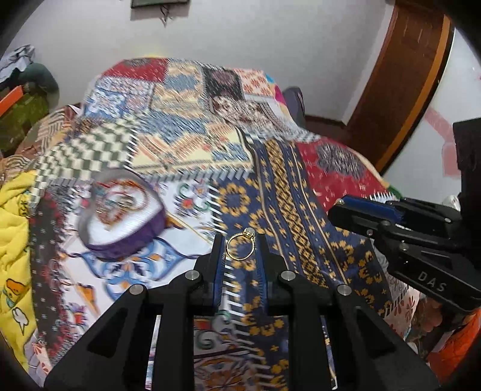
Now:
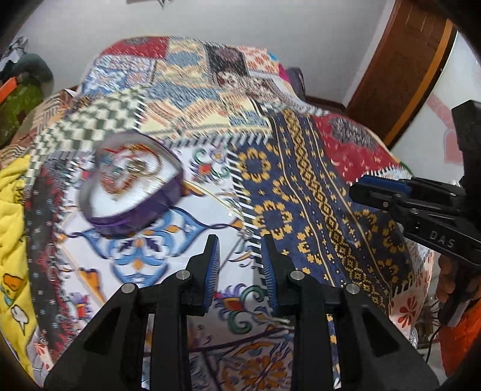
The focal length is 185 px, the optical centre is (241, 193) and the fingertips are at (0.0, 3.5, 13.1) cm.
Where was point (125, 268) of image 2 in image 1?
[114, 287]
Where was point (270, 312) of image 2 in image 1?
[235, 334]
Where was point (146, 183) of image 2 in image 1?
[134, 216]
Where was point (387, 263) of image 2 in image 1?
[363, 293]
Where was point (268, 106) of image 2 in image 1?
[254, 137]
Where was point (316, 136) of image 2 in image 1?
[300, 166]
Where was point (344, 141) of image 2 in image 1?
[328, 169]
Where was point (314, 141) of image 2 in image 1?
[297, 172]
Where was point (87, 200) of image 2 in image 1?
[85, 228]
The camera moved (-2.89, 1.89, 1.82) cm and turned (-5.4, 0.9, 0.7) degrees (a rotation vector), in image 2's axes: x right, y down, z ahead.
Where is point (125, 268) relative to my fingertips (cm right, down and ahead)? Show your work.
In image 1: (114, 287)
Lens distortion: too large to triangulate
Depth by eye ≈ 11.2 cm
Right of the camera ≈ -8.8 cm
Down from the camera ≈ 5.7 cm
Offset = (right, down, depth) - fingertips = (-8.8, 5.7, 11.2) - (0.0, 3.5, 13.1) = (-8.8, 2.2, -1.9) cm
Would the fingertips close on that exact spot? no
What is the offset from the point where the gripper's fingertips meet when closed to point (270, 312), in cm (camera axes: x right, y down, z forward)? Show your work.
In image 1: (235, 334)
Lens distortion: too large to triangulate
Depth by eye ≈ 12.4 cm
Right of the camera ≈ 2.3 cm
Down from the camera ≈ 9.5 cm
Offset = (right, down, depth) - fingertips = (2.3, 9.5, 12.4) - (0.0, 3.5, 13.1) = (2.3, 6.0, -0.7) cm
Would the fingertips close on that exact spot? no
